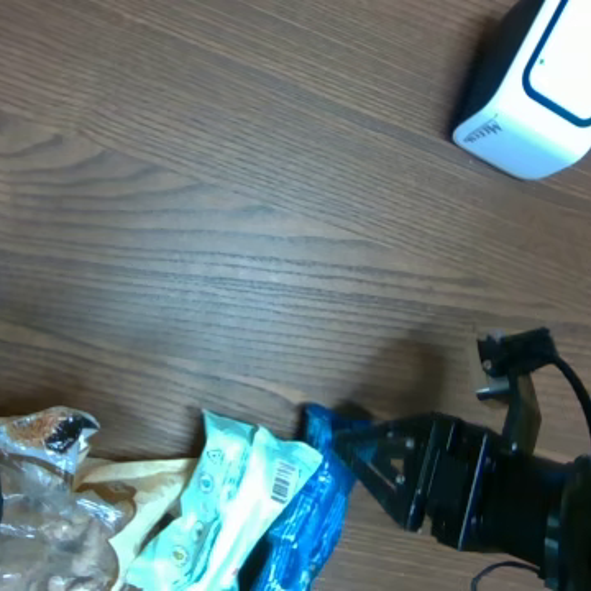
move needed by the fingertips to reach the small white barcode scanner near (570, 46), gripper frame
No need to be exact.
right 20 cm / up 7 cm / forward 33 cm
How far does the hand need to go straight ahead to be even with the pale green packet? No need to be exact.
18 cm
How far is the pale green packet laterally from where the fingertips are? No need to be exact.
left 1 cm
